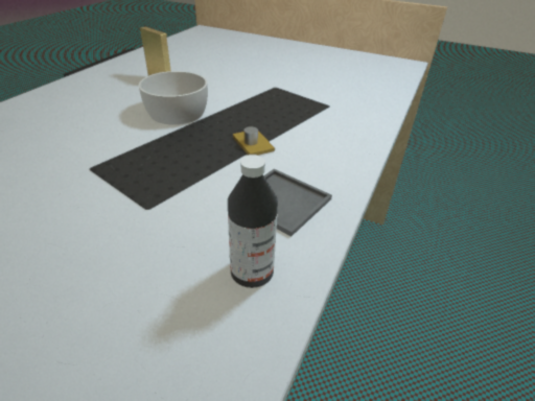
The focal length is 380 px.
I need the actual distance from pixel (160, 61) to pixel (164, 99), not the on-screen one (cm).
Roughly 28 cm.

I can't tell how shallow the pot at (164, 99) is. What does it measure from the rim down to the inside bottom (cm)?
Roughly 7 cm.

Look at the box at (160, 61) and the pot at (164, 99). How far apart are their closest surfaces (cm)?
Roughly 10 cm.

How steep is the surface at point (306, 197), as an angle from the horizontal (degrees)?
Roughly 0 deg.

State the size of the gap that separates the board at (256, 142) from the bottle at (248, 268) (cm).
Roughly 29 cm.

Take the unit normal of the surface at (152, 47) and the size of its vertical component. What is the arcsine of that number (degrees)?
Roughly 0 deg.

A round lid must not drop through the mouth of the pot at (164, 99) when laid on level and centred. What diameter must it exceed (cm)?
Roughly 16 cm.

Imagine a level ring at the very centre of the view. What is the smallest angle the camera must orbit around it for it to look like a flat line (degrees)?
Roughly 38 deg.

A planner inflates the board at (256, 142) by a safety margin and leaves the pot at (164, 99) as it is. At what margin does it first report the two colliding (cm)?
Roughly 12 cm.

